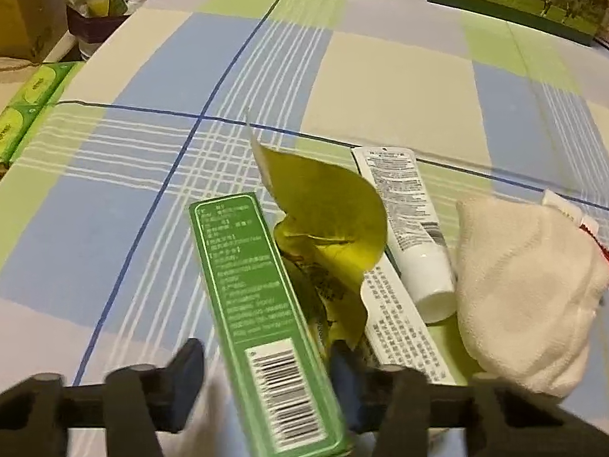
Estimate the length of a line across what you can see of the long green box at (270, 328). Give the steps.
Actual span ≈ 3.1 cm
Edge pixels: (220, 343), (304, 318)
Apparent span = √((304 − 220)² + (343 − 318)²) = 88 px
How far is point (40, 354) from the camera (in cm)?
19.7
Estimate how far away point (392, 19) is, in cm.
43.1
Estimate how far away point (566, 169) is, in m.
0.30
